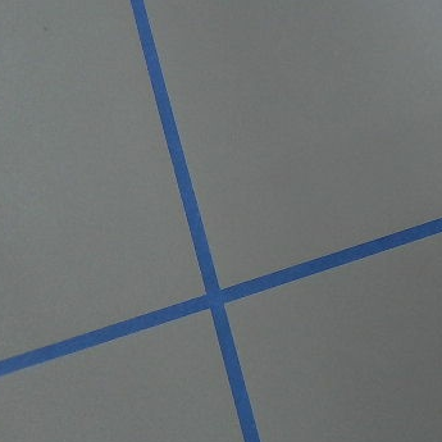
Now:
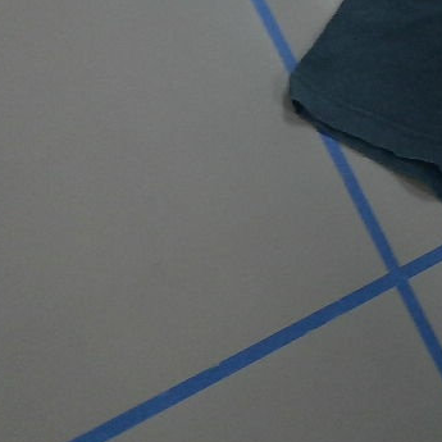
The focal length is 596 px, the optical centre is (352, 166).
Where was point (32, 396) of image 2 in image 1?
[416, 183]
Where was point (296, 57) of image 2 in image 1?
out of view
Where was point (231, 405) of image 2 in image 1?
out of view
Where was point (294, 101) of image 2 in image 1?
out of view
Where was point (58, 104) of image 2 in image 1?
out of view
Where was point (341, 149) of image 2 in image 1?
out of view
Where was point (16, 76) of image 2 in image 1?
out of view
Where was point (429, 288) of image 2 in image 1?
out of view
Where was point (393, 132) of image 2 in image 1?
out of view
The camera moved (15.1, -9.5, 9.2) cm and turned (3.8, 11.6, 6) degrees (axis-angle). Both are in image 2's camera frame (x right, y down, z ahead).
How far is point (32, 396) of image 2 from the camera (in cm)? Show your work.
In image 1: (416, 183)
Lens distortion: small
Corrected for the turn = (416, 183) rotated by (-3.8, -11.6, -6) degrees = (299, 222)
Shift in x = 299 - 32 = 267 px
Pixels from centre = 299 - 352 = -53 px
Depth = (focal length * move right - pixels from centre * move ahead) / shift = (596 * 15.1 - (-53) * 9.2) / 267 = (8999.6 - (-487.6)) / 267 = 9487.2 / 267 = 35.5 cm
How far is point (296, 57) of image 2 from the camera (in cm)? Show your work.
In image 1: out of view, so can't triangulate
Depth by eye ~ 46.3 cm
